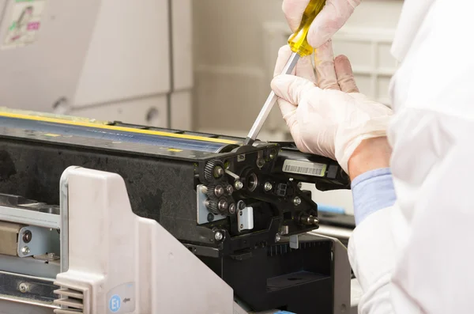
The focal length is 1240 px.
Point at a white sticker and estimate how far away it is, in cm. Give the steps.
Location: (304, 168)
Endpoints: (283, 165), (325, 170)
Size in pixels = √((325 - 283)² + (170 - 165)²) = 42 px
Real size ≈ 5.3 cm
Distance from the camera = focal length · real size / size in pixels = 1240 · 5.3 / 42 = 156.5 cm
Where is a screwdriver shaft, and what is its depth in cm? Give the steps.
Location: (269, 103)
Endpoints: (247, 144), (296, 53)
Size in pixels = √((296 - 247)² + (144 - 53)²) = 103 px
Real size ≈ 13.4 cm
Distance from the camera = focal length · real size / size in pixels = 1240 · 13.4 / 103 = 161.3 cm
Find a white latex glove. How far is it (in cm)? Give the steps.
Location: (327, 106)
Endpoints: (278, 54), (360, 142)
Size in pixels = √((360 - 278)² + (142 - 54)²) = 120 px
Real size ≈ 15.0 cm
Distance from the camera = focal length · real size / size in pixels = 1240 · 15.0 / 120 = 155.0 cm
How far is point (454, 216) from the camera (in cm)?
118.0
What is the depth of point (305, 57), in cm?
168.3
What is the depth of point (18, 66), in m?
2.129
